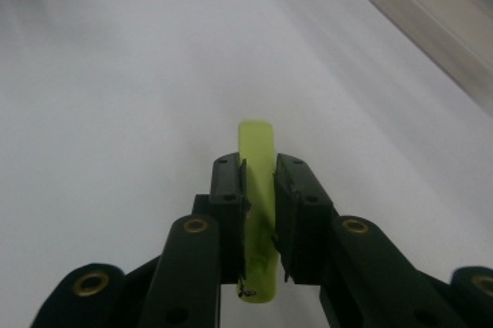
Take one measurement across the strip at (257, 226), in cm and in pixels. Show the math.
Real span ≈ 5.6 cm
Edge pixels: (257, 302), (259, 121)
Apparent span = √((259 − 257)² + (302 − 121)²) = 181 px
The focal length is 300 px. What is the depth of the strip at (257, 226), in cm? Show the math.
Distance = focal length × real span ÷ apparent span = 300 × 5.6 ÷ 181 = 9.3 cm
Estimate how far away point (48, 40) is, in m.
0.179
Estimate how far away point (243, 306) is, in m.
0.130
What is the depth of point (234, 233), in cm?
7.5
